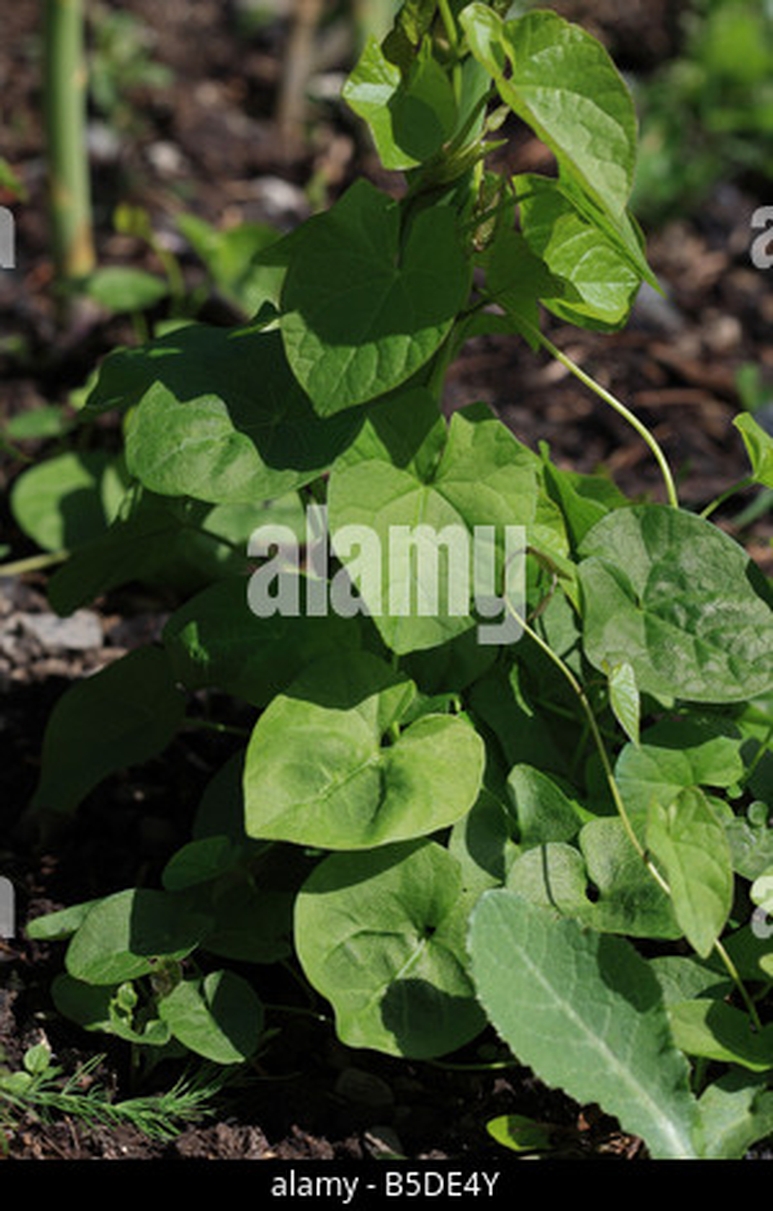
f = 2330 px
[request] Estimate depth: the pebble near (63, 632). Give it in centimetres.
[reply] Its depth is about 69.9 centimetres.
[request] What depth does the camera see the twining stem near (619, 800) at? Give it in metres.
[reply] That's 0.537 metres.
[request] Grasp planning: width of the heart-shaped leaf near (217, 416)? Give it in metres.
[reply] I'd put it at 0.057 metres.
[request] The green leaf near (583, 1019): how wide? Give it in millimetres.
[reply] Probably around 34 millimetres.
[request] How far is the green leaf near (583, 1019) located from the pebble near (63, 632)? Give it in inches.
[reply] Around 9.7 inches, point to point.
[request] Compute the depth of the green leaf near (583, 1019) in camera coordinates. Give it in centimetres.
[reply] Looks like 51.4 centimetres.
